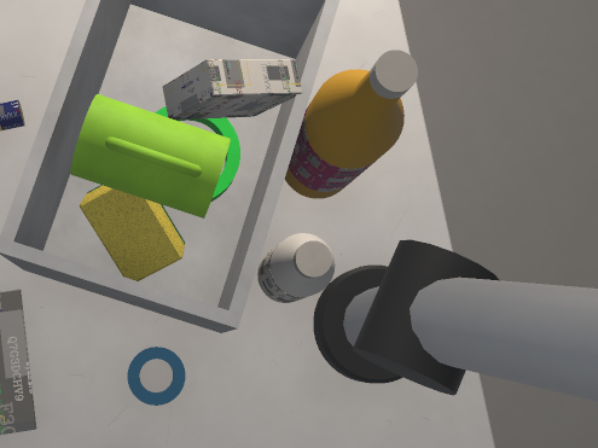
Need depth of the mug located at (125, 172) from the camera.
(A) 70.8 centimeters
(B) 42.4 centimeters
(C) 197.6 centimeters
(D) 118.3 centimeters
(A)

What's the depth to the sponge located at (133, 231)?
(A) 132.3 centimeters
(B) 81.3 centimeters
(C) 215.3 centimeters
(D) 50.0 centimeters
(B)

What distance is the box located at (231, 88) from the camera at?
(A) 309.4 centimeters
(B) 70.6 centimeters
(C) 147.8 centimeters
(B)

